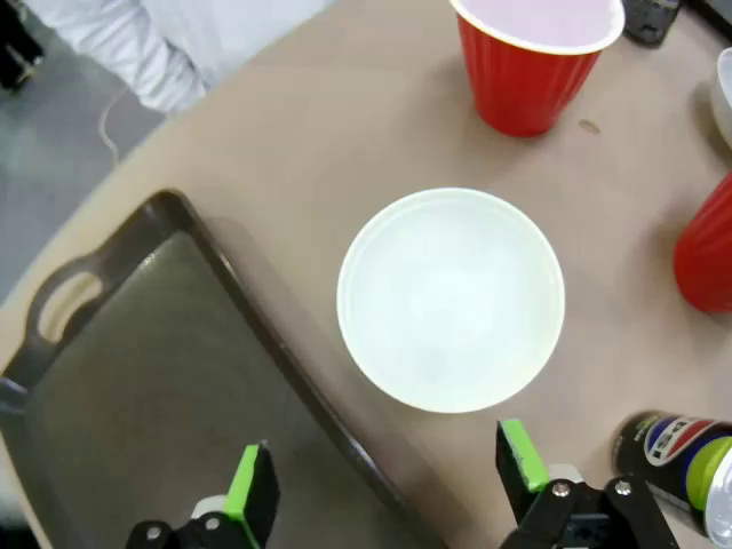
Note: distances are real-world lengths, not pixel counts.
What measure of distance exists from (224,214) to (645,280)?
0.297m

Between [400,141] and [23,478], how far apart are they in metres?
0.394

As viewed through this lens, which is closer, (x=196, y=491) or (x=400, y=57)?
(x=196, y=491)

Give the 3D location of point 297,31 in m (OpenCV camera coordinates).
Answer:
(-0.051, -0.218, 0.311)

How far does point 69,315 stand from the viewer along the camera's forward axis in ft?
0.823

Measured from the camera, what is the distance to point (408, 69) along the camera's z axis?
0.965 ft

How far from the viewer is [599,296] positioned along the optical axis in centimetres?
24.1

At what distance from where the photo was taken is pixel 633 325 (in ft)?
0.768

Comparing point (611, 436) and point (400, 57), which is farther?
point (400, 57)

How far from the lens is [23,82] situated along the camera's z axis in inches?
53.26

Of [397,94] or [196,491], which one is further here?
[397,94]

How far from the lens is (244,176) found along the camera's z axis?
0.279 meters

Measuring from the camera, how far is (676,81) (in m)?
0.281

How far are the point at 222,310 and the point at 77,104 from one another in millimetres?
1586

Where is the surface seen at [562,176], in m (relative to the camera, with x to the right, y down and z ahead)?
(0.145, -0.076, 0.263)

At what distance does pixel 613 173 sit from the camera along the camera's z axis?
0.857 ft

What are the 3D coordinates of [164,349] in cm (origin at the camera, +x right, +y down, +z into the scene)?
(-11.8, 4.0, 23.4)

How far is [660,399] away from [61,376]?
1.374 feet

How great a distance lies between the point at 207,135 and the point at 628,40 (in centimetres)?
40.1

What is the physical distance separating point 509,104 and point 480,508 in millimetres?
242

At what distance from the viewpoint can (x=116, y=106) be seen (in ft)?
3.972
